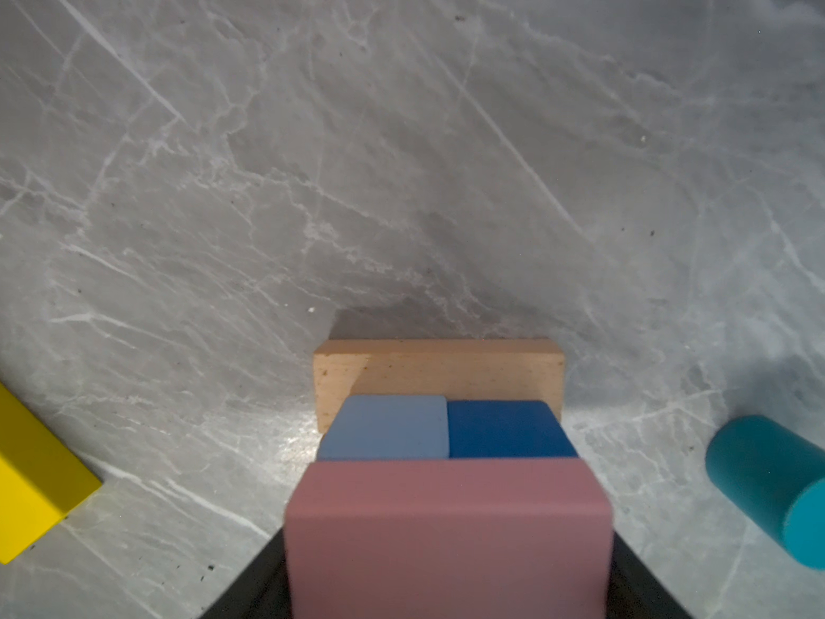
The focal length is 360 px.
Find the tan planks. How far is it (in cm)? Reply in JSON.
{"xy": [439, 368], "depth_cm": 10.6}
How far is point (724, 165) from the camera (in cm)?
11.0
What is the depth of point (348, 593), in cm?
6.6
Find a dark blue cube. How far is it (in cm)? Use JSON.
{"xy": [508, 431], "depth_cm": 9.1}
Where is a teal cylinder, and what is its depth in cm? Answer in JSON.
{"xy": [798, 492], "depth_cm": 9.8}
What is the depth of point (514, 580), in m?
0.067
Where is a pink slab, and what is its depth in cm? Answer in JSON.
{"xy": [447, 526], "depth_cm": 6.5}
